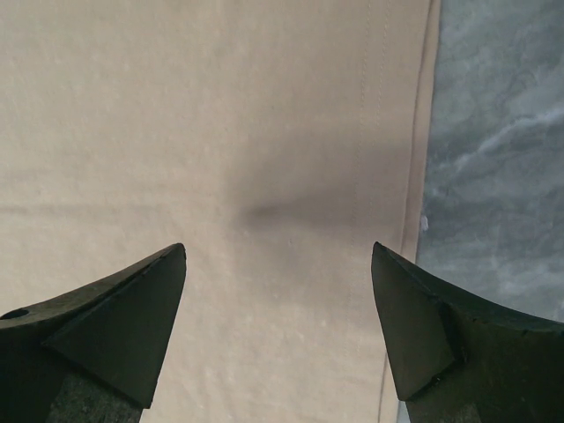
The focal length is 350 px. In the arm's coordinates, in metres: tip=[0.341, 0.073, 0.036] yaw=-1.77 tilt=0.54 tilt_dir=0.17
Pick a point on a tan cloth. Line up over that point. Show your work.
Tan cloth: pixel (249, 131)
Where the gripper would land: (289, 228)
Error right in the picture ≈ -0.018 m
Error up in the picture ≈ 0.047 m
Picture right, in the arm's axes = (cos(yaw), sin(yaw)) = (cos(-1.77), sin(-1.77)) = (-0.198, -0.980)
Picture up, in the arm's axes = (-sin(yaw), cos(yaw)) = (0.980, -0.198)
Move = error right × picture right + error up × picture up = -0.018 × (-0.198, -0.980) + 0.047 × (0.980, -0.198) = (0.050, 0.008) m
Target = tip + move = (0.341, 0.073) + (0.050, 0.008) = (0.391, 0.081) m
Distance to move = √(0.050² + 0.008²) = 0.051 m
Lined up already (within 0.02 m)? 0.051 ≥ 0.02, so no
